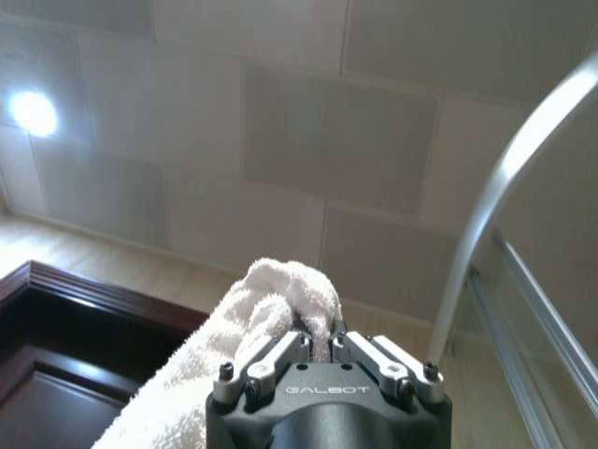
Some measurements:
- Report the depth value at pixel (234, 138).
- The camera is 1.007 meters from pixel (234, 138).
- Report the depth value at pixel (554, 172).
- The camera is 0.752 meters from pixel (554, 172).
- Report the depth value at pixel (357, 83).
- The camera is 0.832 meters from pixel (357, 83).
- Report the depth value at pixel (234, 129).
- The camera is 0.997 meters from pixel (234, 129).
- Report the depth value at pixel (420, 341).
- The camera is 1.038 meters from pixel (420, 341).
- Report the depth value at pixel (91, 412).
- The camera is 0.849 meters from pixel (91, 412).
